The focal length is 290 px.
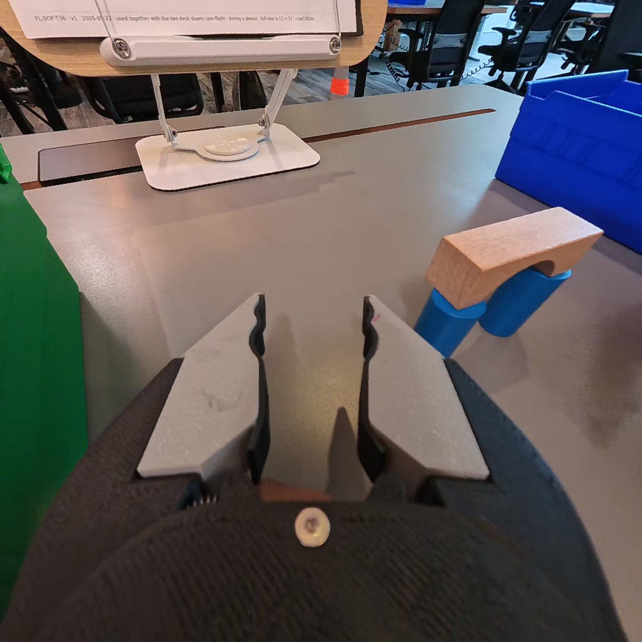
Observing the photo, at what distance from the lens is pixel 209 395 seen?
79 mm

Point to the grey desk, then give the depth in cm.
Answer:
(306,239), 29.5 cm

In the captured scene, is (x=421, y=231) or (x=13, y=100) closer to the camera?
(x=421, y=231)

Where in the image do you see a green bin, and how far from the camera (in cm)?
(13,352), 11.2 cm

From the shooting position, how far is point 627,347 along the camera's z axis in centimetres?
23.0

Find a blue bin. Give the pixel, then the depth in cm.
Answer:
(589, 164), 31.2 cm

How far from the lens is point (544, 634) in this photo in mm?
40

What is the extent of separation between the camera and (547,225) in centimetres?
16.6

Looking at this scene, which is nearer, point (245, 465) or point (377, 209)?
point (245, 465)

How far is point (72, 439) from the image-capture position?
142 mm

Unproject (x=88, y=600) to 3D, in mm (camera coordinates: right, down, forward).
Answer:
(-33, 40, 41)

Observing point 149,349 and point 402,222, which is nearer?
point 149,349

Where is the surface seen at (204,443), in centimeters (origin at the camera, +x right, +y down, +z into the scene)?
(-2.7, 2.8, 6.7)

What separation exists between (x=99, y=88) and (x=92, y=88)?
0.272 ft

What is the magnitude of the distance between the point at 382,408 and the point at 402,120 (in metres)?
0.616

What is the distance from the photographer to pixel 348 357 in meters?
0.209

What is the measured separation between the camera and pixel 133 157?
388mm

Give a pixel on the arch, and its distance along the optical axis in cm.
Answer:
[510,254], 14.7 cm

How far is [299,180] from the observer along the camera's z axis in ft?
1.227

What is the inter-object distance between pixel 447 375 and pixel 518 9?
18.768 feet

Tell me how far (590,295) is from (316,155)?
356 millimetres
